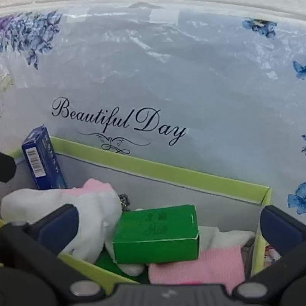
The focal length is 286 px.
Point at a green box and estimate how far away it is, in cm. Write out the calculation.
Position in the image: (155, 234)
Endpoints: (111, 240), (198, 231)
Size in pixels = √((198 − 111)² + (240 − 231)²) = 87 px
Physical size ≈ 6.5 cm
Distance from the camera = focal length × physical size ÷ size in pixels = 286 × 6.5 ÷ 87 = 21.4 cm
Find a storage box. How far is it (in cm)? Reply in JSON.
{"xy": [193, 174], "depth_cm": 29.0}
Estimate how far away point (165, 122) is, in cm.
29.2
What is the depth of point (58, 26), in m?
0.31
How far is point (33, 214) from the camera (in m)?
0.19
